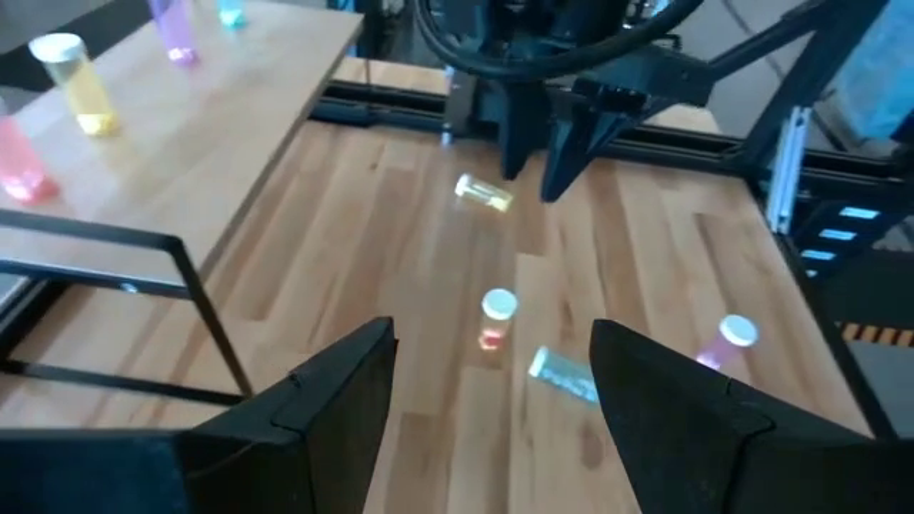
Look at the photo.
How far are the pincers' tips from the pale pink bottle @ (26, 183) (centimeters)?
32.6 centimeters

